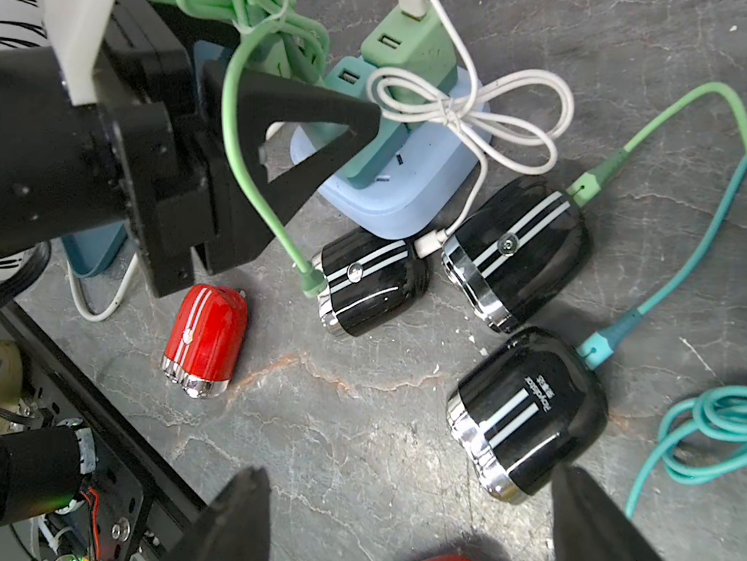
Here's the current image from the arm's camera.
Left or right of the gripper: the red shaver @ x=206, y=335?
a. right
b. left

b. left

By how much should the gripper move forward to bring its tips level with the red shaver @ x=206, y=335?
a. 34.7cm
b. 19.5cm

b. 19.5cm

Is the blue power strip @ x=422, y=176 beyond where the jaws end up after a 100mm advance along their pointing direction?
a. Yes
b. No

a. Yes

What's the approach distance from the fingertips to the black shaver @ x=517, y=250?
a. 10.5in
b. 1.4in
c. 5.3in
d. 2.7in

c. 5.3in

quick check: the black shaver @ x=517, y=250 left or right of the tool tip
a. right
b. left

a. right

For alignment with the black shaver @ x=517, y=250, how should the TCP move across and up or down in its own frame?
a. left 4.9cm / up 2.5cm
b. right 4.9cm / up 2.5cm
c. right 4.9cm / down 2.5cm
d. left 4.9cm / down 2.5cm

c. right 4.9cm / down 2.5cm

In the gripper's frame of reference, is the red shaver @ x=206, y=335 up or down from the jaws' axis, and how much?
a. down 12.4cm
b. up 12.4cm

a. down 12.4cm

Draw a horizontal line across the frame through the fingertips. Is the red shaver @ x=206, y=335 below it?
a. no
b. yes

a. no

